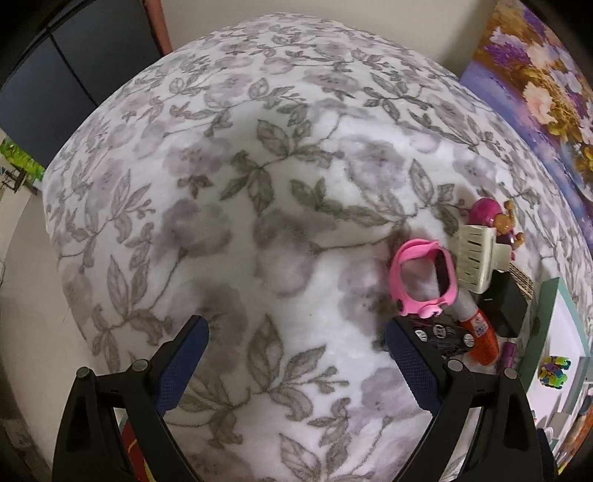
Estimate the camera's range to pixel (x=340, y=72). [cm] Round it. Digits only.
Answer:
23
Estimate the camera's range to pixel (x=373, y=390). [cm] Round it. Digits only.
Answer:
14
Estimate the camera's range to pixel (x=258, y=261). [cm] Round it. Digits only.
Answer:
16
Estimate the camera's range to pixel (x=216, y=266). [cm] Round it. Digits only.
Answer:
16
Estimate the camera's range to pixel (x=392, y=180). [cm] Round it. Digits only.
Answer:
18
Estimate the camera's range to pixel (x=473, y=354). [cm] Round it. Digits only.
Answer:
13
the depth at pixel (x=223, y=118) in cm? Round it. Digits only.
Answer:
20
